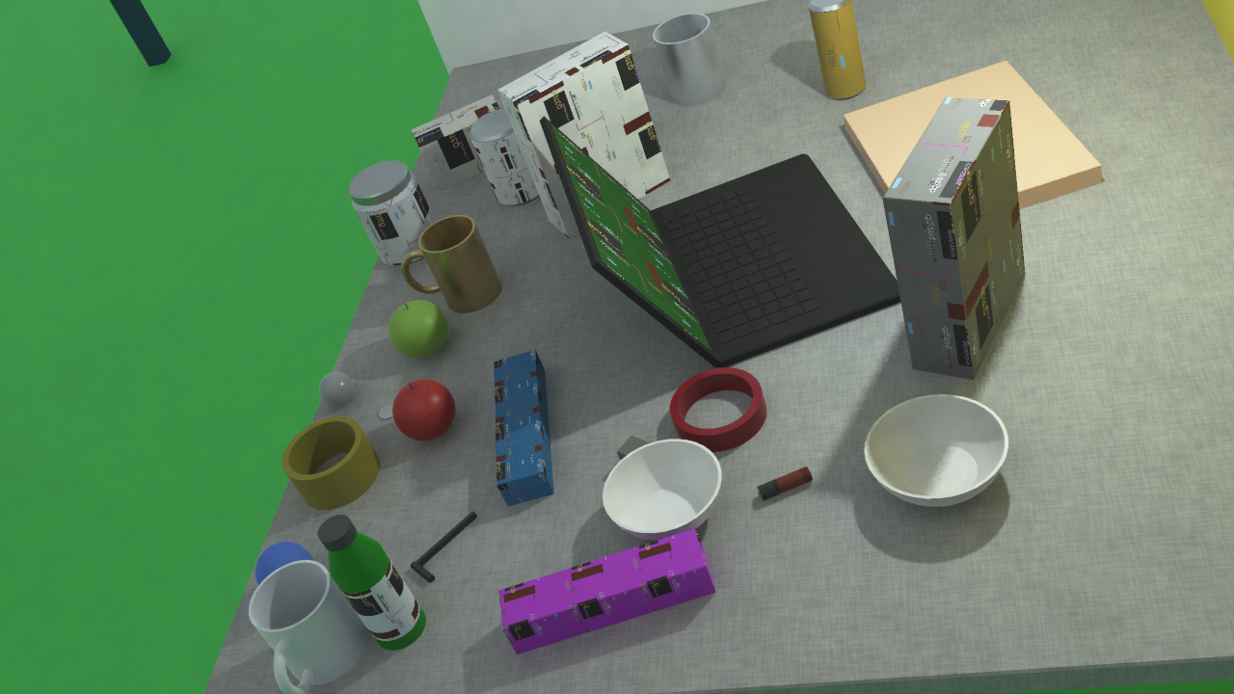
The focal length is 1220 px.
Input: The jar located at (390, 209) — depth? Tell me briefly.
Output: Maybe 5.0ft.
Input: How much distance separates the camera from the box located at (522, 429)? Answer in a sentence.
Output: The box located at (522, 429) sits about 4.1ft away.
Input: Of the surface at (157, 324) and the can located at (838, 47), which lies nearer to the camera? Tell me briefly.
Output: The can located at (838, 47), it seems.
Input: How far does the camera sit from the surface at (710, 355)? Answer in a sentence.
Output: I'd say 4.1ft.
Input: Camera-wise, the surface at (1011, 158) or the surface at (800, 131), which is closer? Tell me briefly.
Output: The surface at (1011, 158), it seems.
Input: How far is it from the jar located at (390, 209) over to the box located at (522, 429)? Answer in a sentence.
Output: That's roughly 1.4ft.
